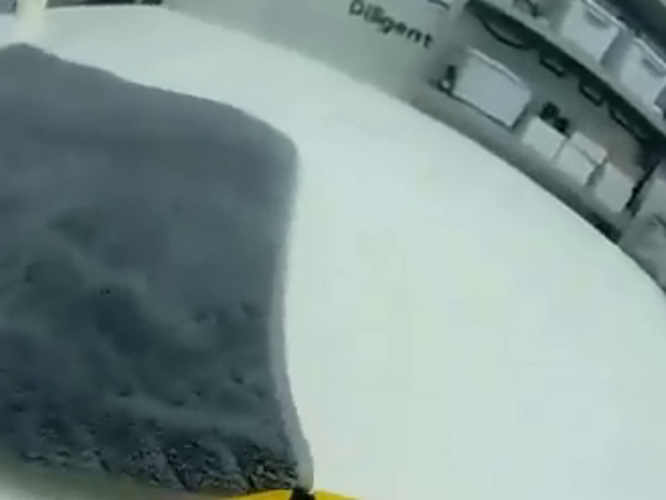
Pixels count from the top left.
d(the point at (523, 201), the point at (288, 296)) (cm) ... 59.3
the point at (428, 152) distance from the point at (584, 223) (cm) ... 49.6
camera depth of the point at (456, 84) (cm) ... 202.8
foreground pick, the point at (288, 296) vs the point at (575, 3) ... point at (288, 296)
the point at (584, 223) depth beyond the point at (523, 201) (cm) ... 17.2
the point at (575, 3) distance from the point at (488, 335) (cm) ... 189.7
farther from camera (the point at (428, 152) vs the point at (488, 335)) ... point at (428, 152)
